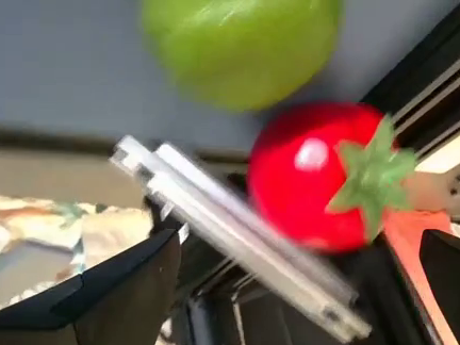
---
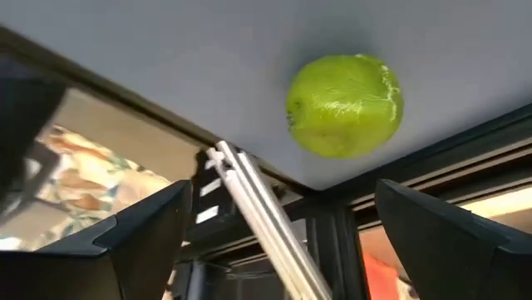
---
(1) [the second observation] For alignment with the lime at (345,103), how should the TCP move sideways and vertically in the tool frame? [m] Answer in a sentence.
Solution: Shift it 0.03 m right and 0.03 m up.
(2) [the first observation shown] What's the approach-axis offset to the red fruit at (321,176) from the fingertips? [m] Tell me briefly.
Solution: 0.05 m from the fingertips.
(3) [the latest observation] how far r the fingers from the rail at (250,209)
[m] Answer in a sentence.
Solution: The gap is 0.10 m.
